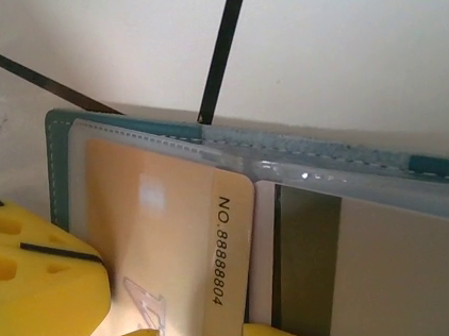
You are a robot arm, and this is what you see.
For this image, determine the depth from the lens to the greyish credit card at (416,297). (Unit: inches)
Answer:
about 2.8 inches
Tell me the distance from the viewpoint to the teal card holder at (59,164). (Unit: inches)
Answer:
about 4.9 inches
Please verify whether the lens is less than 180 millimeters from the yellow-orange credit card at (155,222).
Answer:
yes
